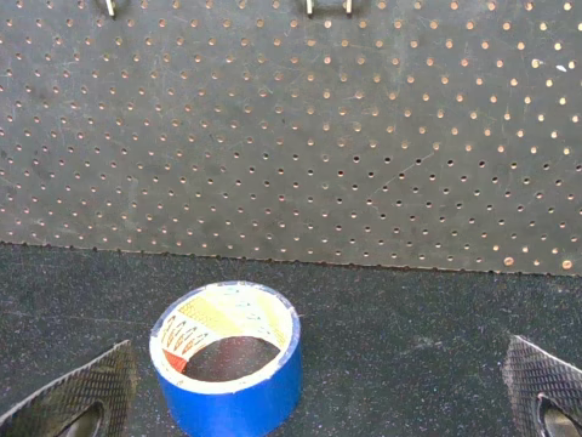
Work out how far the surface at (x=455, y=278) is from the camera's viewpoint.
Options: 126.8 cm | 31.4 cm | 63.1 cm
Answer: 31.4 cm
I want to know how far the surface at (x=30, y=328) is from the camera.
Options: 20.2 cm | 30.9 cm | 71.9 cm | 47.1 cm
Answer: 30.9 cm
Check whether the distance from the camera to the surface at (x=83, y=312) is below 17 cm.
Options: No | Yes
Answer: No
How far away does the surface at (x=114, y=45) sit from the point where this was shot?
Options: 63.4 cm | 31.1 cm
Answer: 31.1 cm
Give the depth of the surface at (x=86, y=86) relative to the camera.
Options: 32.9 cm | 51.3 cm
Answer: 32.9 cm
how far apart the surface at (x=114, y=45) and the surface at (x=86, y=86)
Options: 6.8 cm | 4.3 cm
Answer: 4.3 cm
